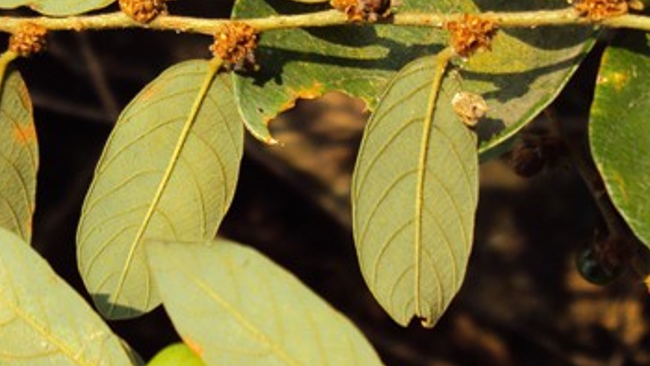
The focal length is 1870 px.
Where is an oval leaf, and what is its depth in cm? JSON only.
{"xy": [415, 194], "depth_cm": 11.4}
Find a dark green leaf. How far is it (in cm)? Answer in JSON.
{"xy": [158, 183], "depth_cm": 11.7}
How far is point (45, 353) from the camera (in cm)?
10.5
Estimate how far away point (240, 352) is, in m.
0.100
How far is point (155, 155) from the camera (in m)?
0.118
